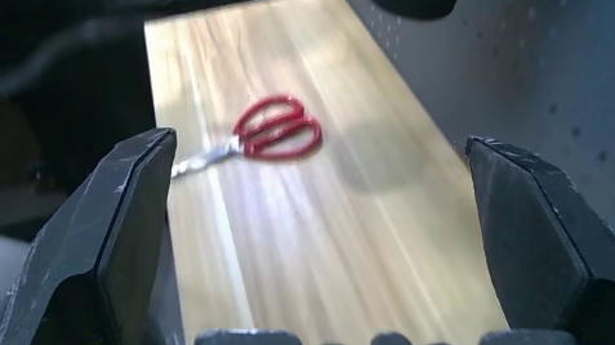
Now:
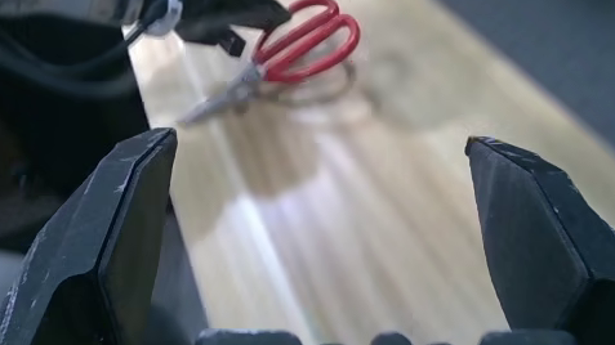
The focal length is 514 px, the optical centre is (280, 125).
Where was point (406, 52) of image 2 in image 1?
[374, 124]
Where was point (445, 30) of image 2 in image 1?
[409, 110]
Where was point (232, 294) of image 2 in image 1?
[202, 297]
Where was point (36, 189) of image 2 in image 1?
[48, 186]
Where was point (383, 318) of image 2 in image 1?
[310, 332]
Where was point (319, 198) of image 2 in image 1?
[281, 234]
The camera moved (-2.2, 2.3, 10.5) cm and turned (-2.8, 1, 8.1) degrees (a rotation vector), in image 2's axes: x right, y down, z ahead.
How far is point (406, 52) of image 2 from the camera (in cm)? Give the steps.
In image 1: (374, 124)
Lens distortion: small
Corrected for the turn = (374, 124) rotated by (2.8, -1, -8.1) degrees = (362, 86)
Shift in x = 362 - 406 = -44 px
Pixels from centre = 362 - 280 = 82 px
Depth = (focal length * move right - pixels from centre * move ahead) / shift = (514 * (-2.2) - 82 * 10.5) / (-44) = (-1130.8 - 861) / (-44) = -1991.8 / (-44) = 45.3 cm
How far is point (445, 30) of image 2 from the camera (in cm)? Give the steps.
In image 1: (409, 110)
Lens distortion: small
Corrected for the turn = (409, 110) rotated by (2.8, -1, -8.1) degrees = (395, 68)
Shift in x = 395 - 445 = -50 px
Pixels from centre = 395 - 280 = 115 px
Depth = (focal length * move right - pixels from centre * move ahead) / shift = (514 * (-2.2) - 115 * 10.5) / (-50) = (-1130.8 - 1207.5) / (-50) = -2338.3 / (-50) = 46.8 cm
